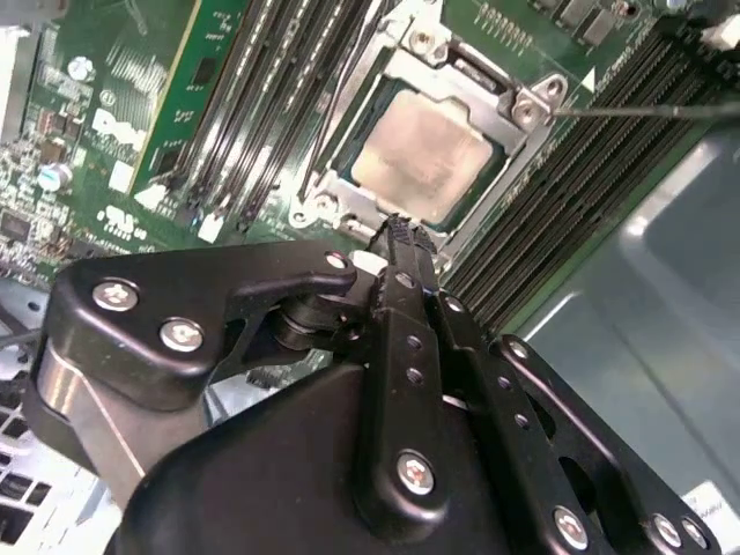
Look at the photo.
1. How far back from the lens is the spot at [28, 511]?
199 millimetres
2. i need the depth for the apparently closed cpu cover at [526, 104]
164 millimetres
3. What is the true 3D distance from the apparently closed cpu cover at [526, 104] to the spot at [641, 127]?
48 millimetres
4. Can you tell how far the locking levers at [648, 112] is from the camera?
169 millimetres
5. Quick one: depth of the spot at [234, 115]?
168 millimetres
6. Depth reading at the spot at [87, 318]?
64 millimetres
